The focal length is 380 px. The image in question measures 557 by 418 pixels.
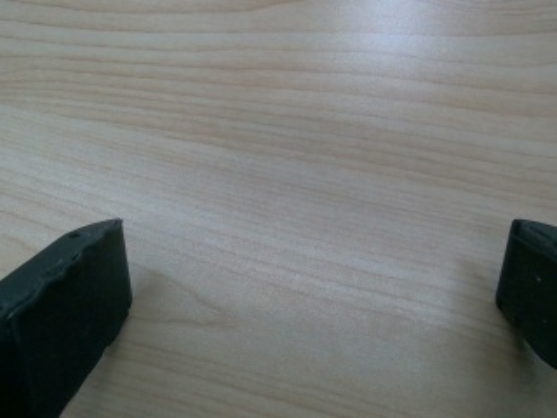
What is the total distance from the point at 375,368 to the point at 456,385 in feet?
0.06

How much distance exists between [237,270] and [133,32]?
102 millimetres

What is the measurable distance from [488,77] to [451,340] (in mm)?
92

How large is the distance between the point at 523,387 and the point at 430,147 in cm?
6.9

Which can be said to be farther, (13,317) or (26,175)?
(26,175)

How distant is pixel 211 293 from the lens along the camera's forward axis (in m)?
0.10

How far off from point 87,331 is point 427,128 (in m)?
0.11

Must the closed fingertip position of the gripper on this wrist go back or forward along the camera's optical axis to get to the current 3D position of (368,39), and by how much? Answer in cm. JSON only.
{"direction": "forward", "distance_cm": 2.7}

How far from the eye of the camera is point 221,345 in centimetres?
9.2

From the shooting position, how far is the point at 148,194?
11.1 cm

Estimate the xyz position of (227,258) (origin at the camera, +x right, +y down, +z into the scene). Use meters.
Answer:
(-0.014, 0.013, 0.102)

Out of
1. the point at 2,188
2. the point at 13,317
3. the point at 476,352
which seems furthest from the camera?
the point at 2,188

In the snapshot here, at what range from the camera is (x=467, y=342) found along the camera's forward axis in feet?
0.30

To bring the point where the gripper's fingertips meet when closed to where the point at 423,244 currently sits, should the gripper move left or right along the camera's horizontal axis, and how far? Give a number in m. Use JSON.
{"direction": "right", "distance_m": 0.030}

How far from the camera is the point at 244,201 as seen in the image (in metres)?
0.11

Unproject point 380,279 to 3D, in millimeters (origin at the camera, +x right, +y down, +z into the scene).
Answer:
(27, 18, 99)

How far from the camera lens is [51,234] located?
10.6cm

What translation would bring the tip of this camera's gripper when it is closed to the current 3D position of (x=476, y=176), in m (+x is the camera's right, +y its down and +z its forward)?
(0.049, -0.016, 0.000)

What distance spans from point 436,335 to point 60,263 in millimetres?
84

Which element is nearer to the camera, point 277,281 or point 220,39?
point 277,281

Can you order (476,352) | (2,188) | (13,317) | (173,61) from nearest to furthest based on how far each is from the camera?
(13,317) < (476,352) < (2,188) < (173,61)

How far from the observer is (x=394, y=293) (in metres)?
0.10

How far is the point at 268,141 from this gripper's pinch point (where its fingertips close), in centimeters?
3.1

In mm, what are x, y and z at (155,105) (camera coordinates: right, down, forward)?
(-41, -34, 126)

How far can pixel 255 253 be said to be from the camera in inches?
4.04

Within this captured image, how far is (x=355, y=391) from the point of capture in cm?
8.7
